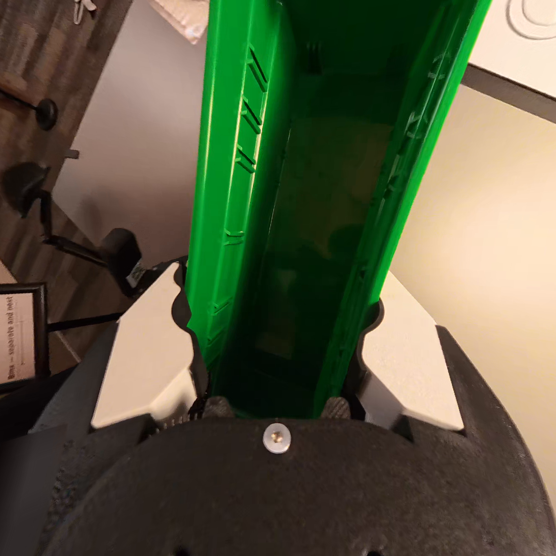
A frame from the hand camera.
Tell me the distance from the viewpoint to point x=56, y=232. Give it in m. Number only. -> 1.892
Need depth of point x=19, y=147 from the camera. Give it in m. Number only. -> 2.069
Determine whether point x=271, y=38 is positioned at a distance of less than 0.06m from the camera. Yes or no? -> No
Is point x=7, y=363 nearer to the point the photo was taken from than point x=385, y=258? Yes or no? -> No
